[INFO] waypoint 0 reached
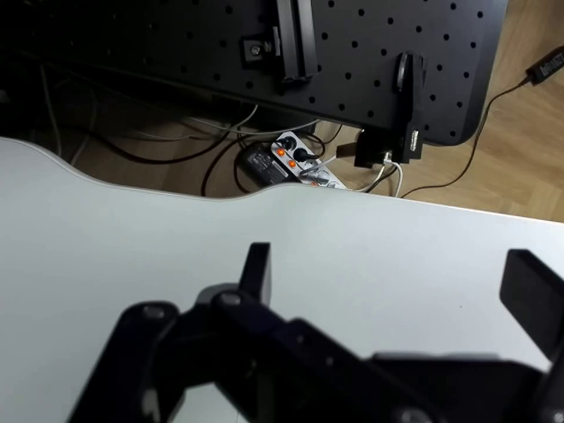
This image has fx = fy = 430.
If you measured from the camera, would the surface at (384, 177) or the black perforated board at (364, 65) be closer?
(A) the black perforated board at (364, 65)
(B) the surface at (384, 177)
A

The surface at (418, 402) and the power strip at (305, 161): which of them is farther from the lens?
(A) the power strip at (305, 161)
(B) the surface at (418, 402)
A

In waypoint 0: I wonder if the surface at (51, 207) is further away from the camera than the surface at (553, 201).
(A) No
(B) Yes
A

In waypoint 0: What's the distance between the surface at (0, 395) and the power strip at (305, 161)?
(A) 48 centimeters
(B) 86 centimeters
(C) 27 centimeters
B

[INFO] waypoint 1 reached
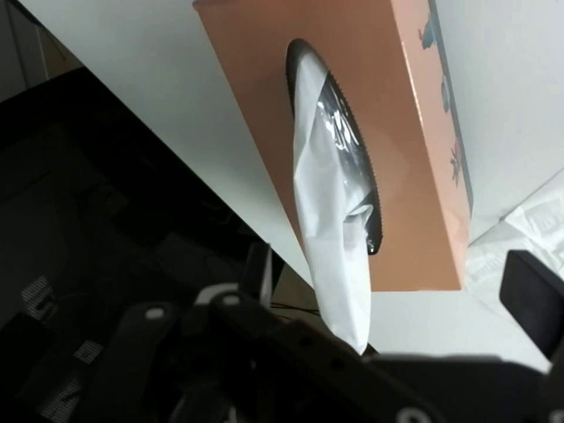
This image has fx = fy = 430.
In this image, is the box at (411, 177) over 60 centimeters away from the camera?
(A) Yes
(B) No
B

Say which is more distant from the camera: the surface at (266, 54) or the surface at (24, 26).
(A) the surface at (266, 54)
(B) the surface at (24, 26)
B

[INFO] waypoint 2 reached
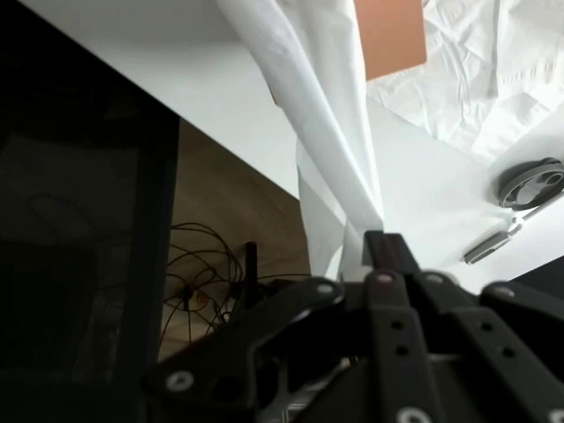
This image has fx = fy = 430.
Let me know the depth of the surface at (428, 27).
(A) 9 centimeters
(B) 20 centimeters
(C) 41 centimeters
C

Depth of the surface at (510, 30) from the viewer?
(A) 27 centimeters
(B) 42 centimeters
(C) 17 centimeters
B

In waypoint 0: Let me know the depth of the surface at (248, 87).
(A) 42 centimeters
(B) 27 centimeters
A

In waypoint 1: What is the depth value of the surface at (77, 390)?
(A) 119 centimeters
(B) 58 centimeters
B

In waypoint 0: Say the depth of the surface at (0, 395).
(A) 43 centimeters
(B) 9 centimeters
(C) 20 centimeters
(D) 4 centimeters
A

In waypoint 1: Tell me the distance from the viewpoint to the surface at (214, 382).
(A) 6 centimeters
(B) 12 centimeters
B

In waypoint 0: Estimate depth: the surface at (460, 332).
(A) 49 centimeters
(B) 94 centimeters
A

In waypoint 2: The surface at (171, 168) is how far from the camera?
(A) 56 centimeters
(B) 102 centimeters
A

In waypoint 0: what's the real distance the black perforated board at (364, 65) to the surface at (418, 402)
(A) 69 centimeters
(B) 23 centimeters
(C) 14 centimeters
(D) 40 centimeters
D

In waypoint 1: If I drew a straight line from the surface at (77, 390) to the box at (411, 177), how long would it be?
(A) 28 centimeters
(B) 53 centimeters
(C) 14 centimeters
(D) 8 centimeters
B

